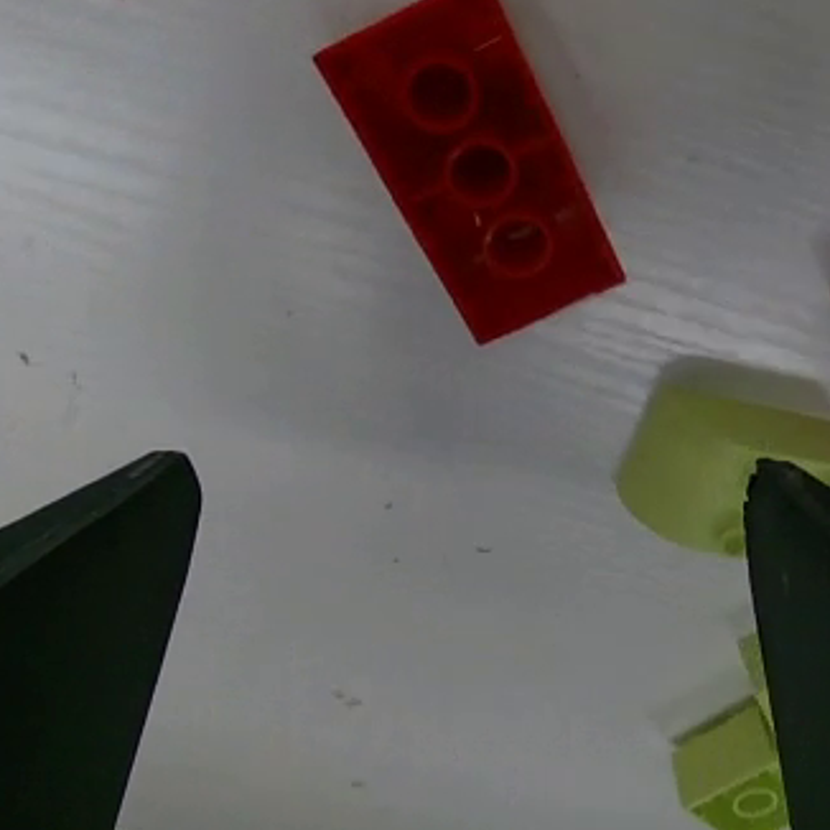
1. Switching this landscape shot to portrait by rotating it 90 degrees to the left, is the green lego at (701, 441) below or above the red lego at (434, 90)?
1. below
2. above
2
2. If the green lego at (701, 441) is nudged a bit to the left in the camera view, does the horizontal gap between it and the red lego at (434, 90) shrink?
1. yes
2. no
1
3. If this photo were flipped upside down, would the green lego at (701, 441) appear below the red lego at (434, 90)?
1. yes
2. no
2
